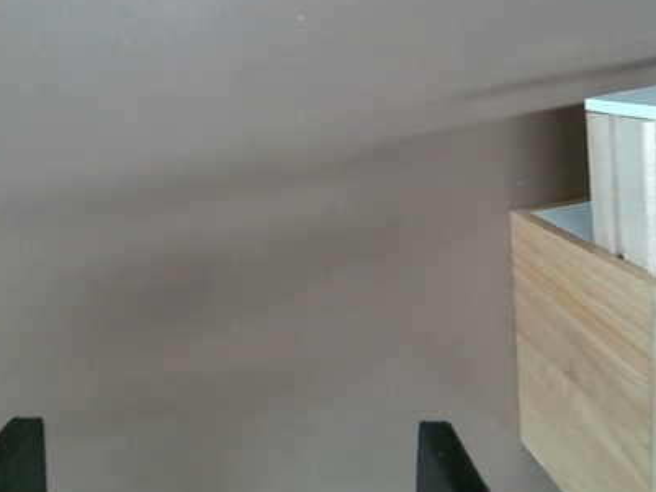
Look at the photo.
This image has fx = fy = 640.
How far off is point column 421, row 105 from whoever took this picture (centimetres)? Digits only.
56
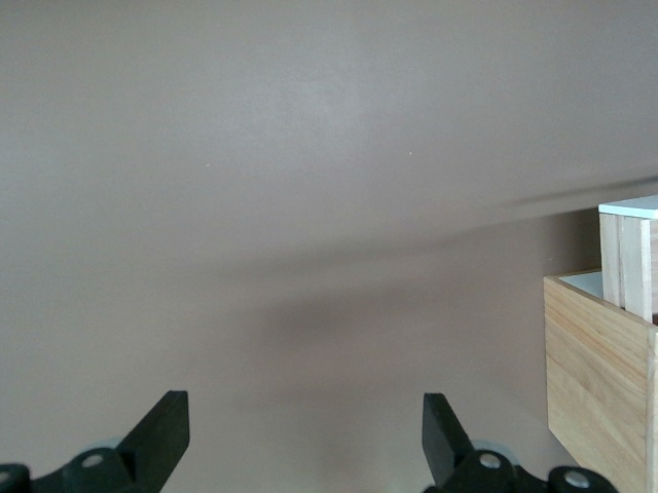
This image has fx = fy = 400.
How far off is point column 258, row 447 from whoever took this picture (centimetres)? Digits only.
63
